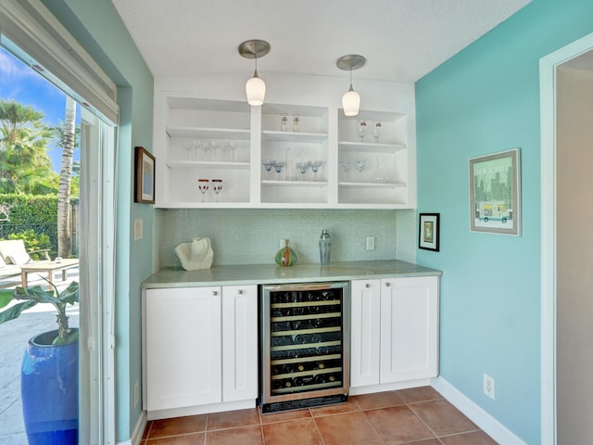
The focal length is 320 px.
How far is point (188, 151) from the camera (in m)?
2.533
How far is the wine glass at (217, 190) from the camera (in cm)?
257.4
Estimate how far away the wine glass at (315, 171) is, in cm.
259.6
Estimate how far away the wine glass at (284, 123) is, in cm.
262.3
